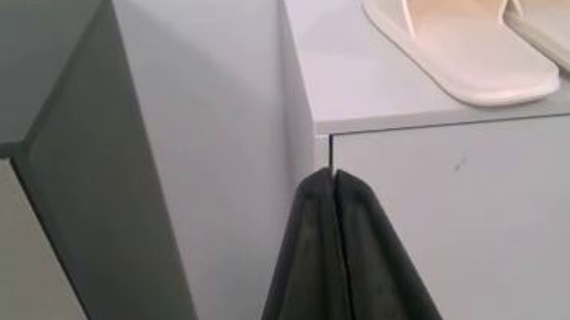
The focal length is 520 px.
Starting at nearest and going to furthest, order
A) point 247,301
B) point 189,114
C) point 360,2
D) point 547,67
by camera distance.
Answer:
1. point 547,67
2. point 360,2
3. point 189,114
4. point 247,301

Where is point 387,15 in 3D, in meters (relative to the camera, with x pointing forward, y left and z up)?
(0.358, -0.069, 0.097)

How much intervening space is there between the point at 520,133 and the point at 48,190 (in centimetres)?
28.3

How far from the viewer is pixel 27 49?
1.250ft

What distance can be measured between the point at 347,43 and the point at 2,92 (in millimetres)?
227

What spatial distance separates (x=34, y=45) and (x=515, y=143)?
33.9 cm

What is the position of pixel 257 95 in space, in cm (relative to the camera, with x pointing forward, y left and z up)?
(54.9, 2.8, 6.6)

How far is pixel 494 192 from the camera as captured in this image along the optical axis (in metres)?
0.331

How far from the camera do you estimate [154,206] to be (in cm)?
56.9

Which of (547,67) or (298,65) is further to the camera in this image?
(298,65)

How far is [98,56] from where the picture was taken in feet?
1.404

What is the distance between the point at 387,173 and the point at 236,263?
428mm

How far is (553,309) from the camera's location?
1.363 feet

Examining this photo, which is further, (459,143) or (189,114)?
(189,114)

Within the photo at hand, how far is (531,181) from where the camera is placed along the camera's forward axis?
1.076 feet

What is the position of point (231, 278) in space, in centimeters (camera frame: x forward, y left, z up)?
(71.8, 7.4, -16.7)

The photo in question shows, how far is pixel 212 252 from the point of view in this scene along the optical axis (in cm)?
68.4

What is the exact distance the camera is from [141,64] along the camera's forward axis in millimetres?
519

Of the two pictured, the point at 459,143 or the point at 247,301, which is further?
the point at 247,301

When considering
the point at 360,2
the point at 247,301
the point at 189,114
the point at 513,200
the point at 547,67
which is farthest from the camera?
the point at 247,301

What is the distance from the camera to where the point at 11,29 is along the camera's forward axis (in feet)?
1.352

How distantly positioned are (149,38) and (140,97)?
0.065m

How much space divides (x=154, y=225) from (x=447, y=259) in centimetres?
32.5
